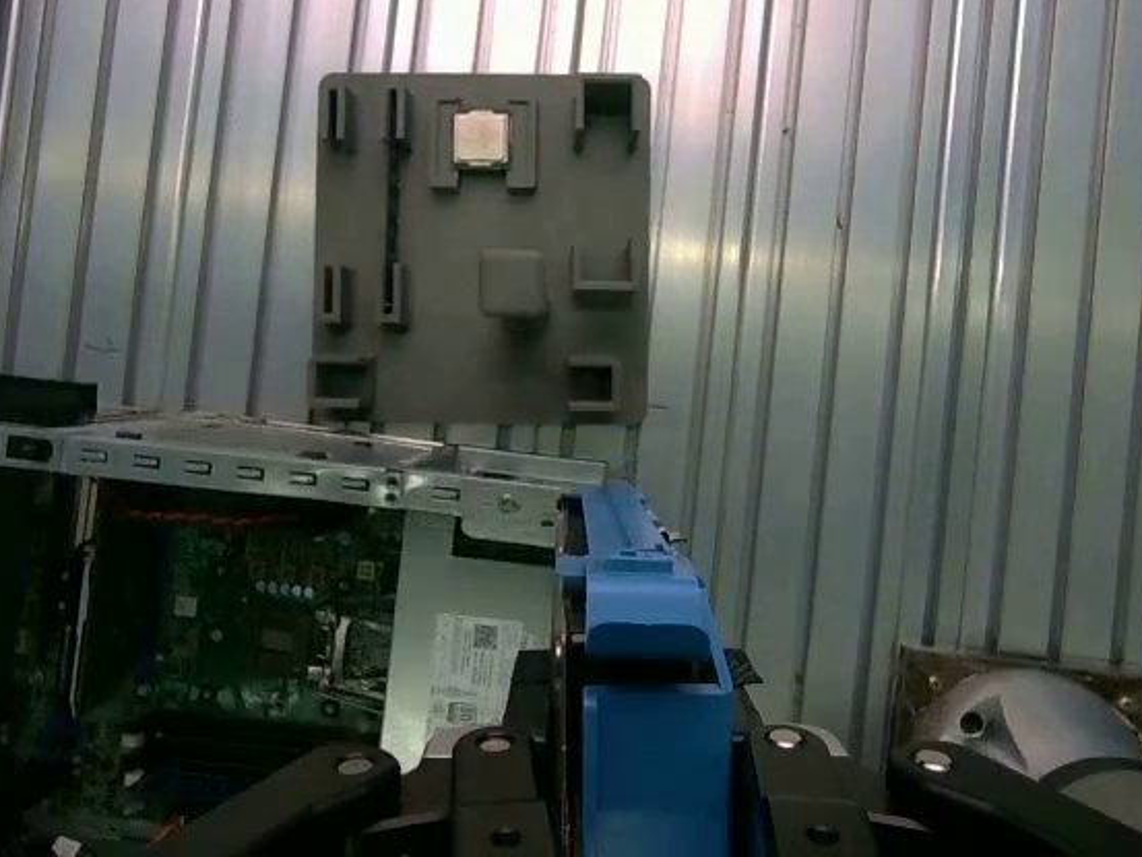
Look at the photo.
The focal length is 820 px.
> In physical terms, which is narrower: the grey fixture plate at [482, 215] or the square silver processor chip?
the square silver processor chip
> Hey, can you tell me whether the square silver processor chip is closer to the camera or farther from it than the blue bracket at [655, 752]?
farther
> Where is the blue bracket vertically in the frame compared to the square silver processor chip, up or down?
down
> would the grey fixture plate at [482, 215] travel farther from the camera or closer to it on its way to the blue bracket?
closer
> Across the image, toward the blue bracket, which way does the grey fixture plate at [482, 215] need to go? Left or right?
right
